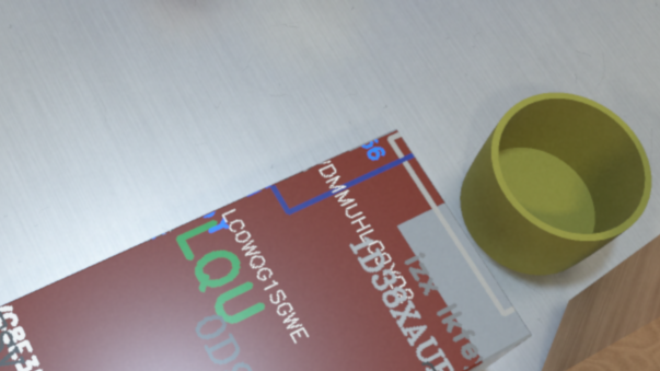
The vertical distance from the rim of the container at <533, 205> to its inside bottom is 3.3 cm.
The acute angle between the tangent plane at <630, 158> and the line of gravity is 0 degrees.
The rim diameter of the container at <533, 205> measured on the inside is 5.2 cm.
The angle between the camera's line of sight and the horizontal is 61 degrees.
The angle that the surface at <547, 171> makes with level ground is 0 degrees.
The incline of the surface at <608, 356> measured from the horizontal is 90 degrees.
